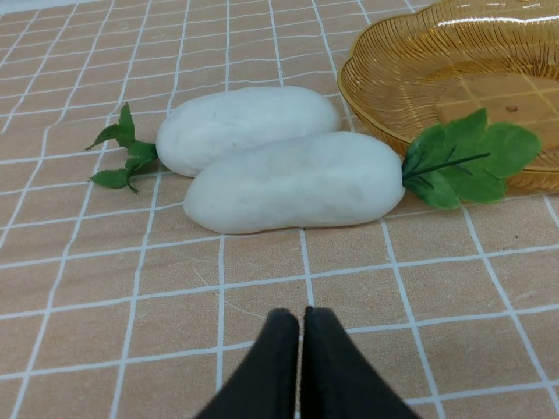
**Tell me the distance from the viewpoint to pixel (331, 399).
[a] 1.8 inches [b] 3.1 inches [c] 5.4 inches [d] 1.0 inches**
[b] 3.1 inches

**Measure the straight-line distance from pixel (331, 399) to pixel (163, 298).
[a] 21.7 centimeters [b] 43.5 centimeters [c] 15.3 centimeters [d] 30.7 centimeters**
[a] 21.7 centimeters

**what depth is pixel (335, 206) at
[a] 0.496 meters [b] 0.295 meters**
[b] 0.295 meters

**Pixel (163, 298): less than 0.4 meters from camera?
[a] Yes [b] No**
[a] Yes

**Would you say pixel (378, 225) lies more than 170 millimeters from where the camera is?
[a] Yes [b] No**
[a] Yes

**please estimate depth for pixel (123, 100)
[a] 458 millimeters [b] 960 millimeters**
[a] 458 millimeters

